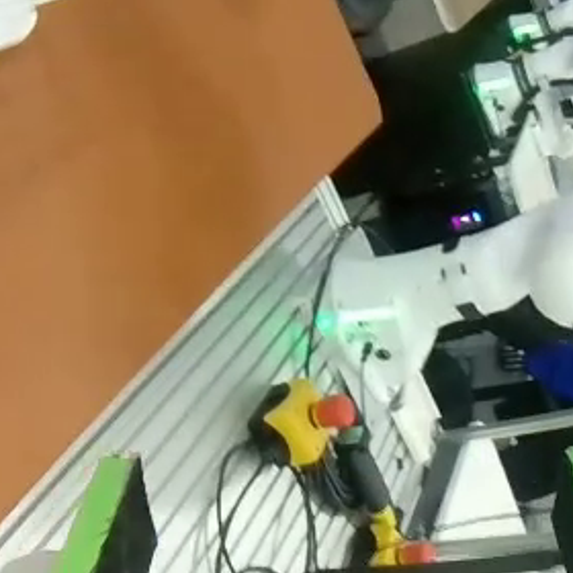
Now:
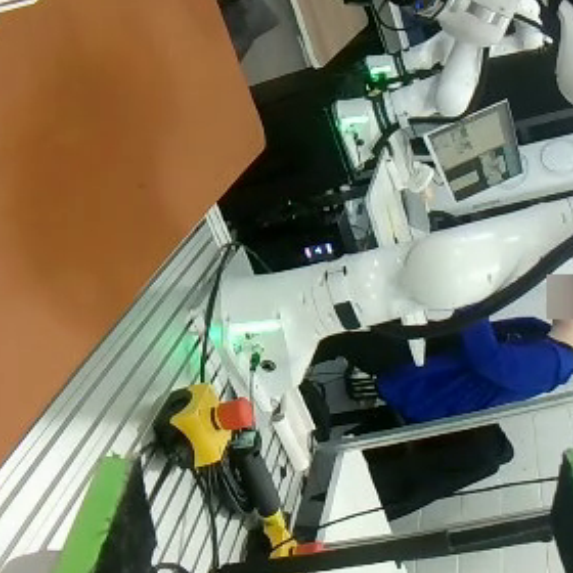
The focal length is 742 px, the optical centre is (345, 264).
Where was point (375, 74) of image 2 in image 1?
[519, 35]
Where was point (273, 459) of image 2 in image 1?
[389, 451]
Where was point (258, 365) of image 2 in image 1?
[371, 354]
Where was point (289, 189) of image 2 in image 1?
[435, 156]
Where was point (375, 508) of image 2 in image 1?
[504, 498]
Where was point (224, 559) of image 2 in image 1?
[322, 561]
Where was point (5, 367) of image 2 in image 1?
[51, 378]
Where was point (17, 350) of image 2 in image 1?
[67, 360]
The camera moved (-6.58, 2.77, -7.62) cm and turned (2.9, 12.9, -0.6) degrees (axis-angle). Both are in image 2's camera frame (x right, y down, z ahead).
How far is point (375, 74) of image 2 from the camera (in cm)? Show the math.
In image 1: (519, 35)
Lens distortion: too large to triangulate
Depth by eye ≈ 247.9 cm
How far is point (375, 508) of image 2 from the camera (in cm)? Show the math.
In image 1: (504, 498)
Lens distortion: too large to triangulate
Depth by eye ≈ 141.0 cm
